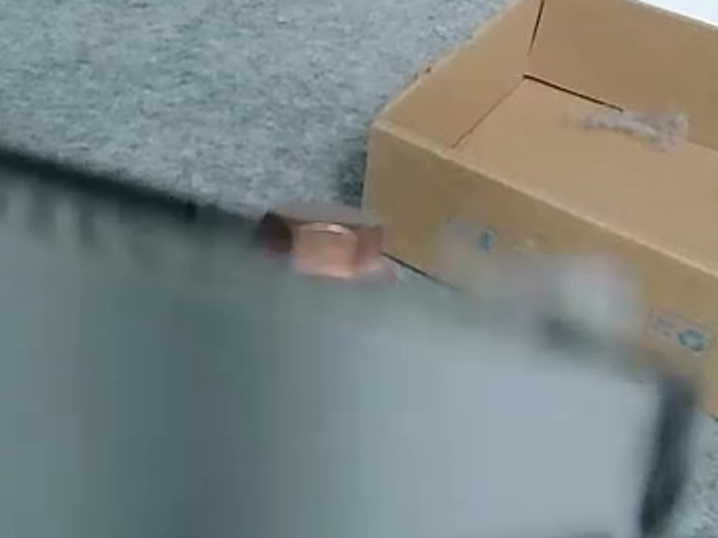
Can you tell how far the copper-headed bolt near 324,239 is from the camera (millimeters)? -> 105 mm
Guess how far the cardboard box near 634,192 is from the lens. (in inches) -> 13.6 in
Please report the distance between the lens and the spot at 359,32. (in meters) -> 0.426 m
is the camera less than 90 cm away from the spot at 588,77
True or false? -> true
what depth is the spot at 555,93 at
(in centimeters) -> 39.5 cm
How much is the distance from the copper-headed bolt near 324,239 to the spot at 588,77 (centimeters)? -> 31.0 cm
